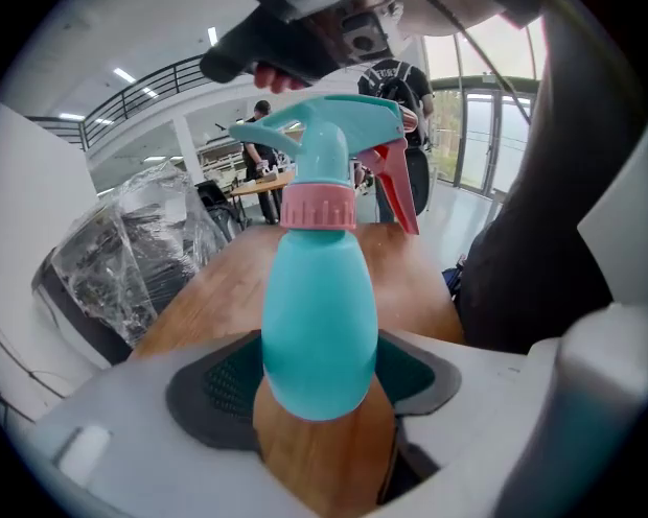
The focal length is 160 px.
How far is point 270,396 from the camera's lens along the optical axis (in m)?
0.15

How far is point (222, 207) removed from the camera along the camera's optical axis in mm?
1168

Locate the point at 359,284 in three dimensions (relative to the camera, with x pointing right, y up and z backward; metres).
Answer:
(0.014, -0.011, -0.064)

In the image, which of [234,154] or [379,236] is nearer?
[379,236]

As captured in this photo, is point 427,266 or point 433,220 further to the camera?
point 433,220

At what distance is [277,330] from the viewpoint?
0.207 feet

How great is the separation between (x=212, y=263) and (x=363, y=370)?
1.577 ft

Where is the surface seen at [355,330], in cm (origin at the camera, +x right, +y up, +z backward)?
(1.3, -3.0, -6.1)

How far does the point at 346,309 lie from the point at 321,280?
16 millimetres

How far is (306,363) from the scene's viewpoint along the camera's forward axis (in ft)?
0.19

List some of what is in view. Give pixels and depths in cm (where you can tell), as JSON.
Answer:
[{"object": "red trigger", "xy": [400, 185]}, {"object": "pink collar", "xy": [320, 208], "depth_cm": 5.4}, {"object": "teal spray bottle", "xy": [320, 316], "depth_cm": 5.8}]

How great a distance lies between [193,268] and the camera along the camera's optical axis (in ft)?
1.51

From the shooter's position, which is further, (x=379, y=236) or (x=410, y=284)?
(x=379, y=236)

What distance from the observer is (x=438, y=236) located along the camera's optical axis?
5.746ft

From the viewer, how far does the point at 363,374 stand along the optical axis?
6.5cm

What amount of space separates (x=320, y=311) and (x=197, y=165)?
3970mm

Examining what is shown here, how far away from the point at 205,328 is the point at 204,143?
4446 millimetres

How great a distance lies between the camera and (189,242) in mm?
454
